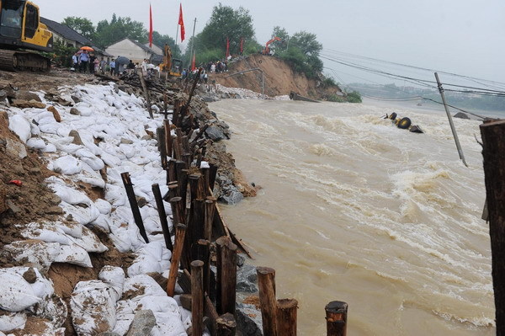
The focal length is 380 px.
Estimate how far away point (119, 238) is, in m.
3.77
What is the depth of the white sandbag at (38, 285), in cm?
245.5
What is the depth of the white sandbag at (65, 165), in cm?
418.0
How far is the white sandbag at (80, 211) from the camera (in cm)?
354.5
